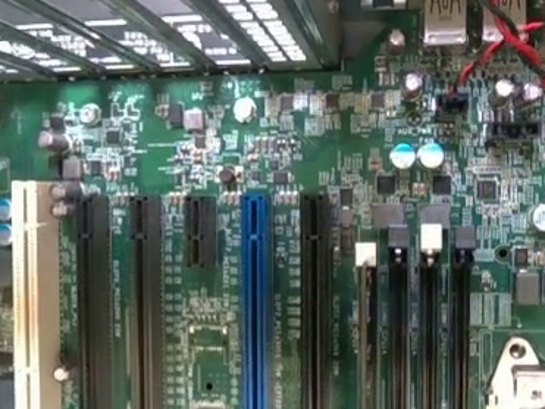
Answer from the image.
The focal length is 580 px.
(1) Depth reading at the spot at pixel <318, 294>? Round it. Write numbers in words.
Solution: nineteen centimetres
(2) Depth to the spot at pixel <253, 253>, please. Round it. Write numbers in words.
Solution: twenty centimetres
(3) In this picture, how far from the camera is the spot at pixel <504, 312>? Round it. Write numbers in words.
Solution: nineteen centimetres
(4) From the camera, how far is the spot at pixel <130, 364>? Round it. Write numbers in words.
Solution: twenty-one centimetres
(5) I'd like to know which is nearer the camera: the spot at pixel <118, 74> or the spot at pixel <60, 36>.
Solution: the spot at pixel <60, 36>
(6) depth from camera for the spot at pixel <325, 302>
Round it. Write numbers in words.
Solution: nineteen centimetres
